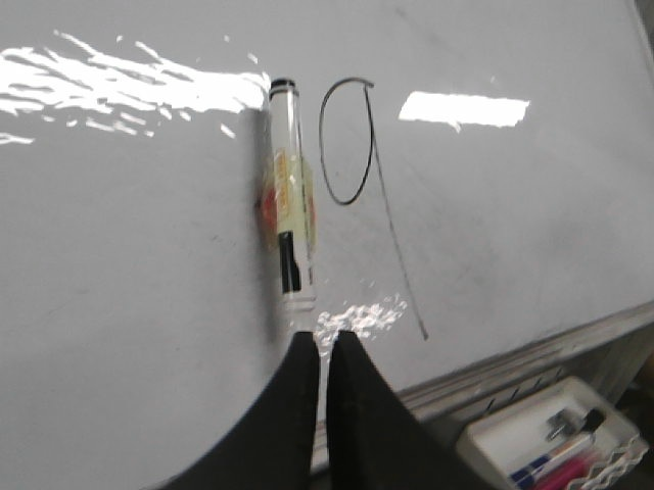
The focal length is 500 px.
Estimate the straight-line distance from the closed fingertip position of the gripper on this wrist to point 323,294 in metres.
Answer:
0.131

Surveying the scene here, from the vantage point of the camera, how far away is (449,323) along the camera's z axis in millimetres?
298

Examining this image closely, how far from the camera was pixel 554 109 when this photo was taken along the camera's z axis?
1.426ft

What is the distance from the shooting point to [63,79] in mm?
203

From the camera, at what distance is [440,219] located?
31.4 cm

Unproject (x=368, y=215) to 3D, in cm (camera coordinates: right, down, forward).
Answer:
(2.2, -0.5, 27.7)

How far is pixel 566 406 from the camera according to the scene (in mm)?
554

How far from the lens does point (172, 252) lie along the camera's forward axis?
0.692 feet

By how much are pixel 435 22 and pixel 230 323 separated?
0.861 ft

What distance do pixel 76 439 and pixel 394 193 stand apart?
19.6 cm

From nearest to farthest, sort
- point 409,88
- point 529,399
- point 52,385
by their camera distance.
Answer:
1. point 52,385
2. point 409,88
3. point 529,399

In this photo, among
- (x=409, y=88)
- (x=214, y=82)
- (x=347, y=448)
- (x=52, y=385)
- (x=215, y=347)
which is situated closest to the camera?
(x=347, y=448)

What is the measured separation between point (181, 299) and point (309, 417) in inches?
5.62

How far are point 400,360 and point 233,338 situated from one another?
0.319ft

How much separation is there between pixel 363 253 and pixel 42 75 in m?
0.165

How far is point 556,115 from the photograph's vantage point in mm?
435

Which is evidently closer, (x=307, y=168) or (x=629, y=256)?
(x=307, y=168)

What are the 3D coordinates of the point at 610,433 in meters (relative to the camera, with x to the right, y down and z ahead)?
(0.302, 0.223, 0.544)

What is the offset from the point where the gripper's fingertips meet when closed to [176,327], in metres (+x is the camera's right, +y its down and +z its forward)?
(-0.061, 0.009, 0.090)

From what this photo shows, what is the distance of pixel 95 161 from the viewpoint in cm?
20.2

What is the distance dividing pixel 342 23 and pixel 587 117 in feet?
0.929

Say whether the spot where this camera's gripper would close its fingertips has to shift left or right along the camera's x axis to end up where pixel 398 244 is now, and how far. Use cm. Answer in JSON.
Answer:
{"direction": "right", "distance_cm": 4.0}

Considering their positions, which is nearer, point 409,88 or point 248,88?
point 248,88

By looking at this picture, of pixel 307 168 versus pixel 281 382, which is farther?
pixel 307 168

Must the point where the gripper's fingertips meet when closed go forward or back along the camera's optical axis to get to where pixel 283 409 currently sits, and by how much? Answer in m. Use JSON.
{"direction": "back", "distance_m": 0.037}

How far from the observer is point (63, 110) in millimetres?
200

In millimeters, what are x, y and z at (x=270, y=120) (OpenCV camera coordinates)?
(-28, -50, 242)
